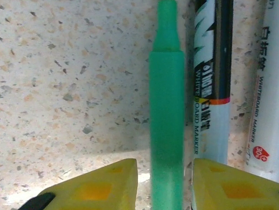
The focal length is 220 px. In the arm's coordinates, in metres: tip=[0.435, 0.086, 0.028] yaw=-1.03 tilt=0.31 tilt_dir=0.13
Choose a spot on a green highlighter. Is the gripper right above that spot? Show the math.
Green highlighter: pixel (166, 92)
Spot straight below the gripper: (165, 169)
Error right in the image ≈ 0.000 m
Error up in the image ≈ 0.034 m
Image right, in the arm's axes = (cos(yaw), sin(yaw)) = (cos(-1.03), sin(-1.03)) = (0.515, -0.857)
Image up, in the arm's axes = (-sin(yaw), cos(yaw)) = (0.857, 0.515)
Move = error right × image right + error up × image up = 0.000 × (0.515, -0.857) + 0.034 × (0.857, 0.515) = (0.029, 0.018) m
New position = tip + move = (0.435, 0.086) + (0.029, 0.018) = (0.464, 0.104) m
Distance to move = √(0.029² + 0.018²) = 0.034 m
Lined up (within 0.02 m)? 0.034 ≥ 0.02, so no
